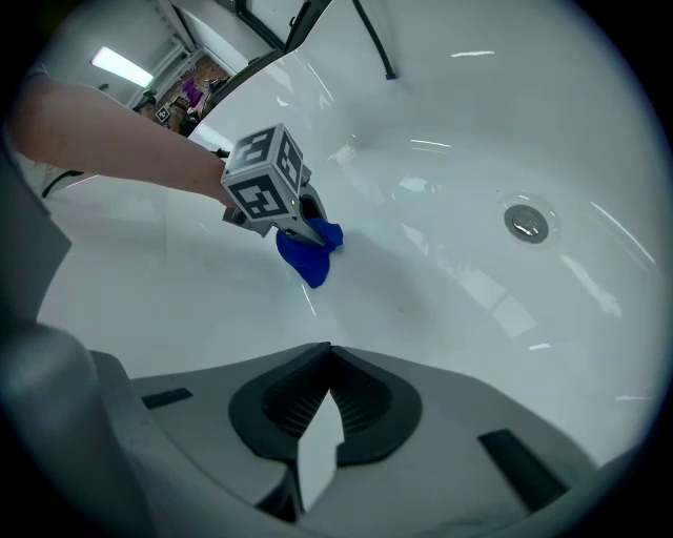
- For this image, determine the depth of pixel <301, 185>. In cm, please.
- Roughly 20.7 cm.
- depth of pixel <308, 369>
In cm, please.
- 7.8 cm.
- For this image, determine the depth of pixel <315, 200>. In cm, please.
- Its depth is about 25.7 cm.
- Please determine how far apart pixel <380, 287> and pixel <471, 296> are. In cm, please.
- Approximately 11.0 cm.
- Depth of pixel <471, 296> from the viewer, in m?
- 0.144 m.
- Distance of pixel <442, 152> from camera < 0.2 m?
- No
